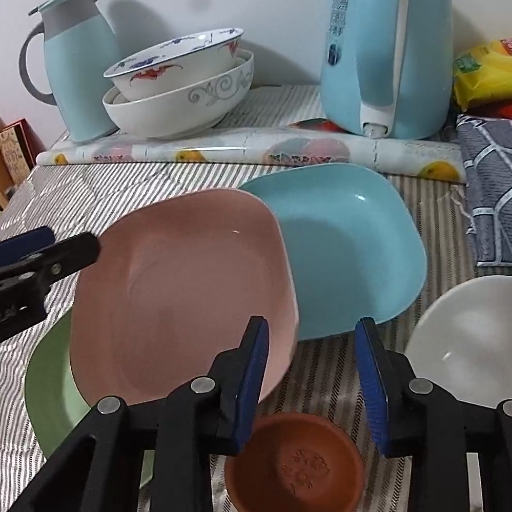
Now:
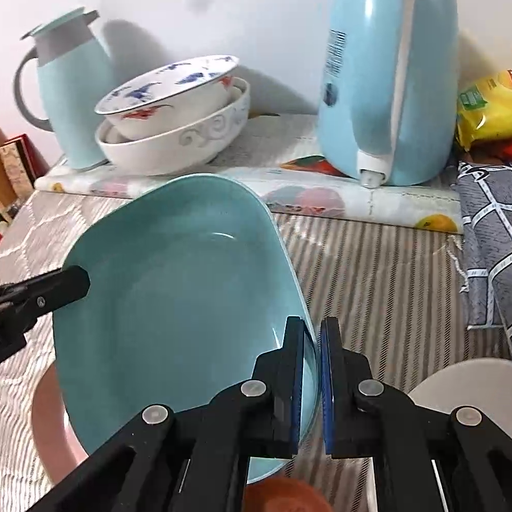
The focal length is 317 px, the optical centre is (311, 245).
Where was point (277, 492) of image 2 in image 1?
[292, 435]
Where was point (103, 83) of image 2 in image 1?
[109, 57]
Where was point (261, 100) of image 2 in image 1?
[263, 72]
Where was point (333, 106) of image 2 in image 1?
[336, 64]
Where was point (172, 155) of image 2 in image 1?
[180, 115]
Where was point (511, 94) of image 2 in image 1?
[504, 58]
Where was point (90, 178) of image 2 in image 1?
[93, 146]
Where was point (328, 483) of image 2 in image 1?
[347, 427]
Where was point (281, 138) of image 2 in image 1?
[284, 104]
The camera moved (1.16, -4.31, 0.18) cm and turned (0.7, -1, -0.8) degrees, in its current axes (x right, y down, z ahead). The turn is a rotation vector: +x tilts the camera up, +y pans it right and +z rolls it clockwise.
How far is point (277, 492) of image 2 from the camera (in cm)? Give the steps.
Same point in image 1: (292, 435)
Lens distortion: too large to triangulate
Depth by eye ≈ 15.0 cm
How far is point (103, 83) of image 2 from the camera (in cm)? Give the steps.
Same point in image 1: (109, 57)
Lens distortion: too large to triangulate
Depth by eye ≈ 33.0 cm
